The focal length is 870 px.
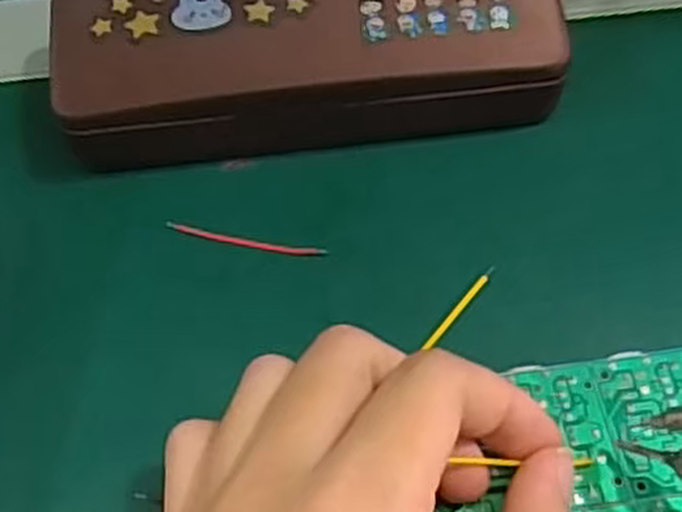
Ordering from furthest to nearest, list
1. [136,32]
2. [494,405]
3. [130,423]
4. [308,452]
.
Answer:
[136,32], [130,423], [494,405], [308,452]

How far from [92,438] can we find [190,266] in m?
0.06

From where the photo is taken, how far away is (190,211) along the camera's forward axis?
0.26 metres

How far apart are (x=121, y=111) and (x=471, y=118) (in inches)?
4.10

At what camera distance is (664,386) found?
0.709 feet

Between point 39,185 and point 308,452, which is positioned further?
point 39,185

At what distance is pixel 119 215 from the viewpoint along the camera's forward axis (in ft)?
0.86

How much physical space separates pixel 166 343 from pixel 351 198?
70 mm

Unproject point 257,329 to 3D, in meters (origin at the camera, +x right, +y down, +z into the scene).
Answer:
(-0.023, 0.020, 0.240)

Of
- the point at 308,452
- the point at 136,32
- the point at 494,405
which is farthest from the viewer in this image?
the point at 136,32

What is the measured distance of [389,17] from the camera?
255 millimetres

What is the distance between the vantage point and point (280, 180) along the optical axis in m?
0.27

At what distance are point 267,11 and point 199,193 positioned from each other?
0.192 ft

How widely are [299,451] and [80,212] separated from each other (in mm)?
131

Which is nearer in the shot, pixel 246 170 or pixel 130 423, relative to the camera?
pixel 130 423

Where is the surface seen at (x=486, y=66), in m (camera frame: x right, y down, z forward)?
(0.042, -0.056, 0.255)

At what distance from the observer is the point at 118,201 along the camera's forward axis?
0.26 metres

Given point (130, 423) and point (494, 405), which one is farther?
point (130, 423)

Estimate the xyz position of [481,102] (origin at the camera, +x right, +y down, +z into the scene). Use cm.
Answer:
(4.2, -4.6, 25.9)

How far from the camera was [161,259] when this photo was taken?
0.25 m

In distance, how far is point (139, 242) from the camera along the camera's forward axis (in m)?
0.26

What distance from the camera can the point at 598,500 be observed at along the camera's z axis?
0.20m
